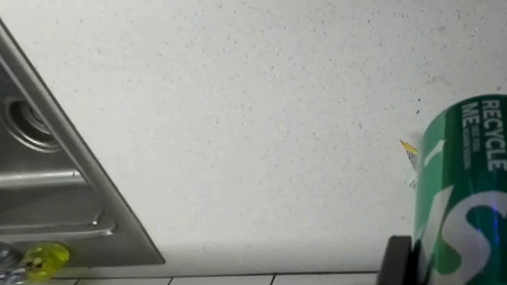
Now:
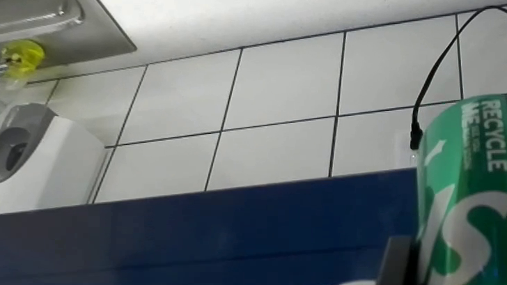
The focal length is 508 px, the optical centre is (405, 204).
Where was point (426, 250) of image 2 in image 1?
on the gripper
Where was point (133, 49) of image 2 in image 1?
[161, 262]
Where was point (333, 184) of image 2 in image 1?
out of view
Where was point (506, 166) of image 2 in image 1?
moved
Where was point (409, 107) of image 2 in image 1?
out of view
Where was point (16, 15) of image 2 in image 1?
[52, 217]
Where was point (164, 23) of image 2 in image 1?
[198, 243]
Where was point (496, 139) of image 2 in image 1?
moved
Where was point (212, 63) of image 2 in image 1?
out of view
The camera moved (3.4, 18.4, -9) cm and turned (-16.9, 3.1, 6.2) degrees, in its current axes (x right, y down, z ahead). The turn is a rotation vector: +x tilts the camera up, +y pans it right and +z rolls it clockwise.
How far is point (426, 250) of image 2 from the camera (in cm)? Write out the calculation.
Same point in image 1: it moves with the camera, so can't triangulate
Estimated depth ≈ 14.8 cm
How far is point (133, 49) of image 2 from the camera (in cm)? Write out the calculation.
Same point in image 1: (161, 262)
Lens distortion: small
Corrected for the turn = (161, 262) rotated by (16.9, -3.1, -6.2) degrees = (125, 139)
Disparity in y = 139 - 49 = 90 px
Pixels from centre = 139 - 204 = -65 px
Depth = (focal length · move down - pixels from centre · move ahead) / disparity = (508 · 18.4 - (-65) · (-9)) / 90 = (9347.2 - 585) / 90 = 8762.2 / 90 = 97.4 cm
